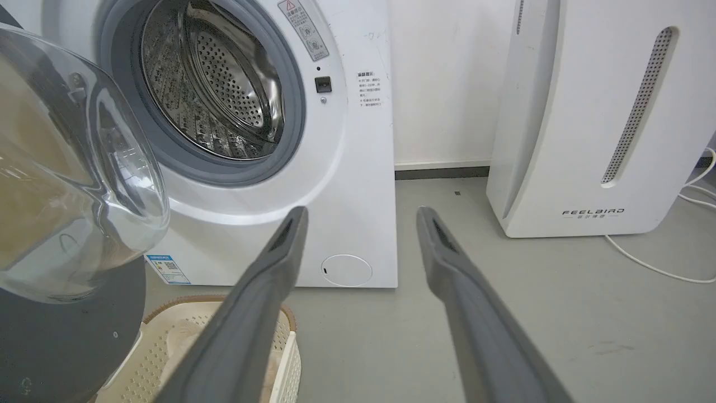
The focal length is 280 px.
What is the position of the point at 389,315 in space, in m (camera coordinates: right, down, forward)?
(0.075, 0.261, 0.613)

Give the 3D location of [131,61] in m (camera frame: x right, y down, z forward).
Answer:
(-0.380, -0.232, 0.455)

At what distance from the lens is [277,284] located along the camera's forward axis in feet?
0.261

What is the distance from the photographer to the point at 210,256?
24.70 inches

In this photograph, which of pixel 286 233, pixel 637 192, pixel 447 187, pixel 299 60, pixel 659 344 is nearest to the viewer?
pixel 286 233

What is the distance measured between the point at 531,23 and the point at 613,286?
23.31 inches

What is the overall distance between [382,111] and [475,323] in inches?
14.26

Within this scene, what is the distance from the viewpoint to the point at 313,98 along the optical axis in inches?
16.27

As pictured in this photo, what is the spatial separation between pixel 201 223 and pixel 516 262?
740 millimetres

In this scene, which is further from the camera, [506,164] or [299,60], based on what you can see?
[506,164]

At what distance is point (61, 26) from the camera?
1.272 feet

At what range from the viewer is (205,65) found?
0.760 m

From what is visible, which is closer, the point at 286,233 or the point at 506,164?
the point at 286,233

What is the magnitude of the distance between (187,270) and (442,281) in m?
0.745

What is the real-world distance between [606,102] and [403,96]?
0.509m

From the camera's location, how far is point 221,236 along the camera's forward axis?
584 mm

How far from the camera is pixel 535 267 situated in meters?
0.667

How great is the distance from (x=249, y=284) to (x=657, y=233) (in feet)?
3.356

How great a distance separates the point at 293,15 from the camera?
35.3cm

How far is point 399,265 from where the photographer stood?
2.379 ft

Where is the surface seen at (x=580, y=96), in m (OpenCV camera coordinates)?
(0.414, -0.187, 0.492)

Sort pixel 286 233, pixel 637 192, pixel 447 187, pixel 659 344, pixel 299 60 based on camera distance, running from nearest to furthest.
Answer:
pixel 286 233
pixel 299 60
pixel 659 344
pixel 637 192
pixel 447 187

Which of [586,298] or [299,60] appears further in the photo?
[586,298]
